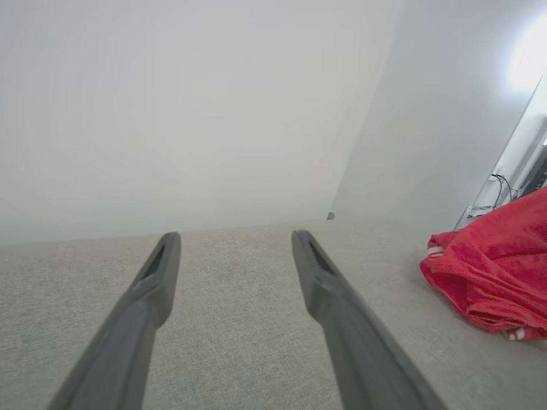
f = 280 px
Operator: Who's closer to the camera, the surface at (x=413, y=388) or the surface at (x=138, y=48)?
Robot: surface at (x=413, y=388)
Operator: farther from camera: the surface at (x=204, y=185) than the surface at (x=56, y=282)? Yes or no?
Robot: yes
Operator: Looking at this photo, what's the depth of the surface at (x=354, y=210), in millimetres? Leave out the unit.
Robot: 887
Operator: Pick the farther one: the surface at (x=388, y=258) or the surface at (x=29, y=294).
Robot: surface at (x=388, y=258)
